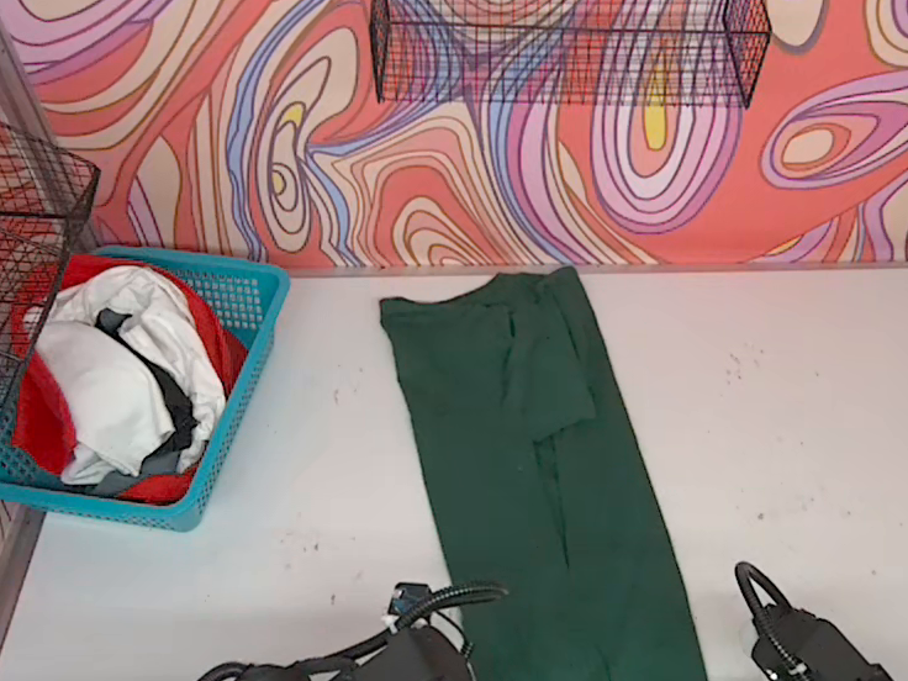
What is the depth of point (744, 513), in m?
1.003
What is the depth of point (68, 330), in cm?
96.9
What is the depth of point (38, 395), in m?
0.973
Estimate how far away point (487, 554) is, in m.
0.956
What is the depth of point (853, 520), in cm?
100.1
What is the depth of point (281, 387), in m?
1.137
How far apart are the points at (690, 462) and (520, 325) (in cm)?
27.5
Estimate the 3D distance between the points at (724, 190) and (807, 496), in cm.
42.1
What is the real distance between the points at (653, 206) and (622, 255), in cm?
9.6
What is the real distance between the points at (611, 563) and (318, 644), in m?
0.403
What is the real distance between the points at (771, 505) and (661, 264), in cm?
41.5
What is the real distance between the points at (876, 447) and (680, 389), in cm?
23.6
